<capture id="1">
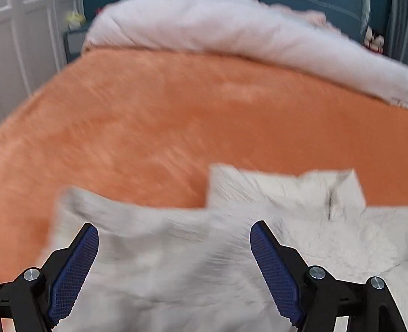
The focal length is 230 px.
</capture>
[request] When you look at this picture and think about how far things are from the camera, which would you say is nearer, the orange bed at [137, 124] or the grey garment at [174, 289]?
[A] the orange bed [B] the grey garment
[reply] [B]
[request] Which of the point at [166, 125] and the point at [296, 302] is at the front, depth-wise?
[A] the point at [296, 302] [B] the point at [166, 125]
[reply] [A]
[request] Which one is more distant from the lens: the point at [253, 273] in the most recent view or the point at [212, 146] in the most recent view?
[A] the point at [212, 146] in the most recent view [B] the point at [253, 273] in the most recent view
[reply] [A]
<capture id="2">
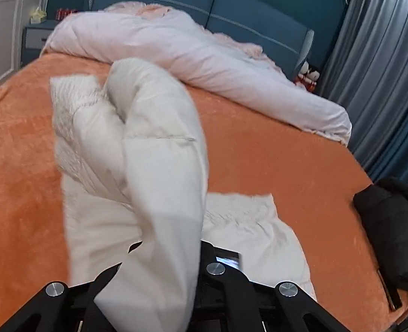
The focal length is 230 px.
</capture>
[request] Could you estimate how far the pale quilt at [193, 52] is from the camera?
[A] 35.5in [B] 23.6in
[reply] [A]
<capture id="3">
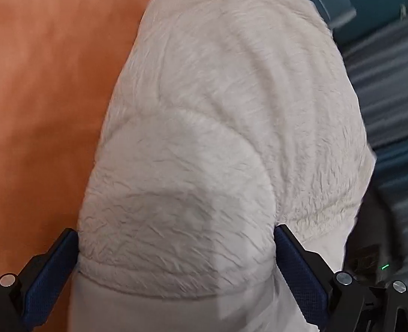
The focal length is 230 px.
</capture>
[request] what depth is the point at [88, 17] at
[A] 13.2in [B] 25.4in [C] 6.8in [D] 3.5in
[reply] [C]
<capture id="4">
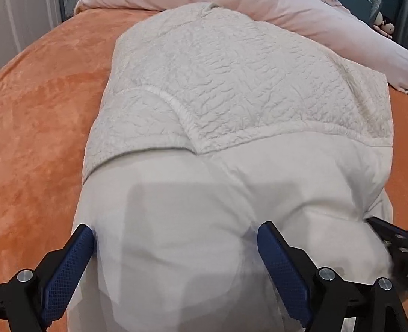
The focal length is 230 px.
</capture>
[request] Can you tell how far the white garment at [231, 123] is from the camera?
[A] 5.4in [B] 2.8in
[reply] [A]
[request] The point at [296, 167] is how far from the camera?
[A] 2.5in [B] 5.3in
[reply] [B]
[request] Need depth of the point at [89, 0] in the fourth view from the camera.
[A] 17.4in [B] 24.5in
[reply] [B]
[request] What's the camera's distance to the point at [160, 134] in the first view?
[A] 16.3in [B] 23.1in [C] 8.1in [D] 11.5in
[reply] [A]
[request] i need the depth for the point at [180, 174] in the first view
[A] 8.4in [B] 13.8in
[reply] [B]
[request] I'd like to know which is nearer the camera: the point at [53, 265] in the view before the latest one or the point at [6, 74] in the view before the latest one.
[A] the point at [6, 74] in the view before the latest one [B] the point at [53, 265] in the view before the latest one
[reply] [B]
